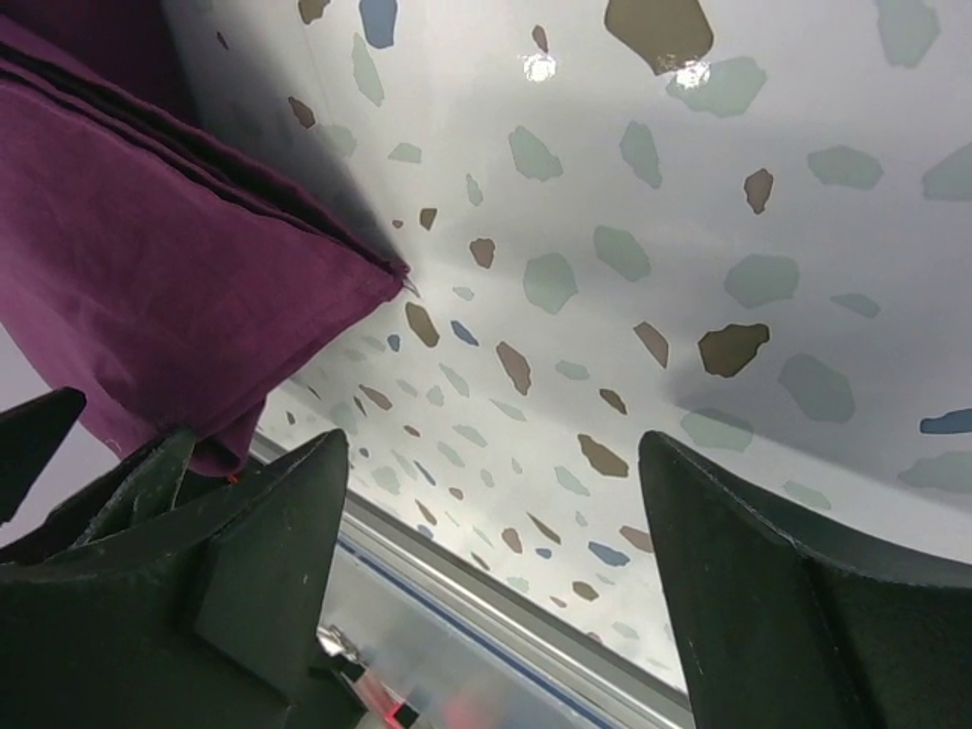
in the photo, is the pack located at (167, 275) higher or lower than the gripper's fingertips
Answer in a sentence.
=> In the photo, the pack located at (167, 275) appears higher than the gripper's fingertips.
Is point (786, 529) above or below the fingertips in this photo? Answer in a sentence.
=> Point (786, 529) appears below the fingertips in the photo.
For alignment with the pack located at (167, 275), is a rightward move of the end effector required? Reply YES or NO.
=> NO
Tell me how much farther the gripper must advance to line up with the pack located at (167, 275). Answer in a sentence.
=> For the fingertips to be even with the pack located at (167, 275), the arm must advance 6.9 centimeters.
